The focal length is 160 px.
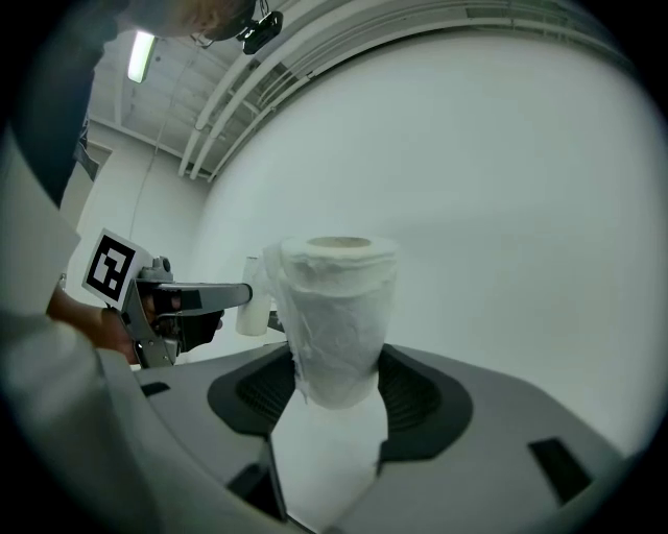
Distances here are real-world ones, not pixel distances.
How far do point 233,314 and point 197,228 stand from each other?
6.274 ft

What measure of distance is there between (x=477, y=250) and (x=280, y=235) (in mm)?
474

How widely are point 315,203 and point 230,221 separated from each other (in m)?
0.685

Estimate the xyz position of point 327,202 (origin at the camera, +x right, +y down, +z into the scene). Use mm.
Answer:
(-25, -160, 378)

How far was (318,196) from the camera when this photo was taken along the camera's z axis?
0.400 metres

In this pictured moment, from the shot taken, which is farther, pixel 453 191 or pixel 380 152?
pixel 380 152

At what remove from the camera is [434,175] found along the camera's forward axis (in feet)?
0.812

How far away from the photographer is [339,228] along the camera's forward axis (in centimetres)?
34.0

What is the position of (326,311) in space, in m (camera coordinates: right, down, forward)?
(-0.005, 0.020, 0.068)

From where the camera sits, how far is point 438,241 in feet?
0.748

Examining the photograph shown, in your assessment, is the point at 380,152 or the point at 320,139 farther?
the point at 320,139

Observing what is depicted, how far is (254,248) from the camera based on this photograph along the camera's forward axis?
1.756 ft

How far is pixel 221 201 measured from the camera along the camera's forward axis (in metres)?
1.067

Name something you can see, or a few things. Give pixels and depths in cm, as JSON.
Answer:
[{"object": "roll", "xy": [336, 314], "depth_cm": 6.8}]

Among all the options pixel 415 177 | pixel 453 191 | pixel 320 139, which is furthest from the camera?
pixel 320 139

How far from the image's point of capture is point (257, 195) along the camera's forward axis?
2.088 ft

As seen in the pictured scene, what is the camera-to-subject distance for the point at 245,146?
46.11 inches

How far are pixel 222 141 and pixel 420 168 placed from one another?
2.293 metres
